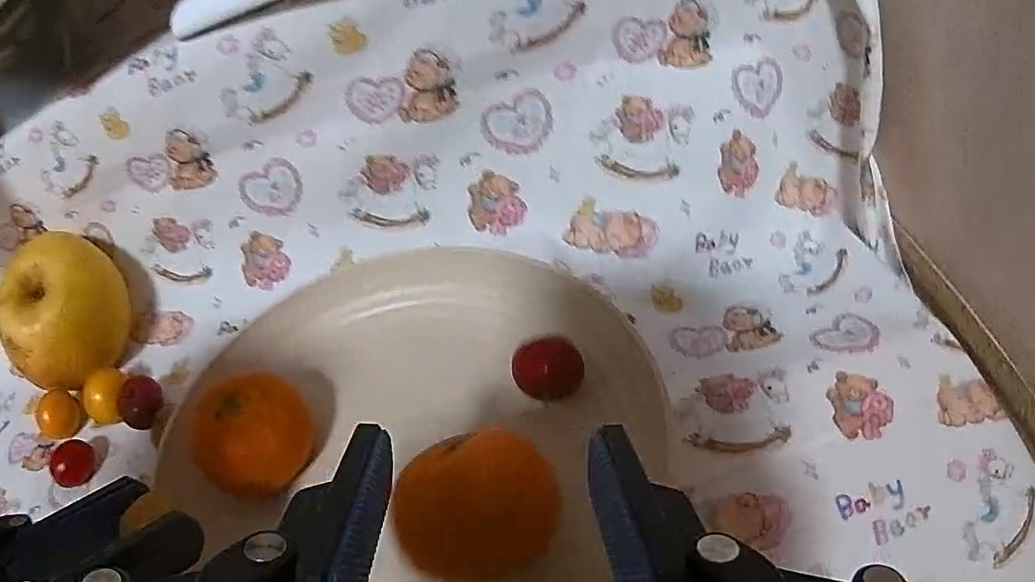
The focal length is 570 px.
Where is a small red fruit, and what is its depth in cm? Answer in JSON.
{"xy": [546, 367], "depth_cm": 20.5}
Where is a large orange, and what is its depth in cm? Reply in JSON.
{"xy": [253, 434], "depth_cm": 18.6}
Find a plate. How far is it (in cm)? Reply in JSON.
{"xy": [407, 341], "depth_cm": 24.3}
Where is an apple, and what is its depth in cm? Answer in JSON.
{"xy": [62, 312], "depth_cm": 23.7}
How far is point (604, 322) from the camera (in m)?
0.209
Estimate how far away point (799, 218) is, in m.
0.291
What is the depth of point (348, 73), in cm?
24.7
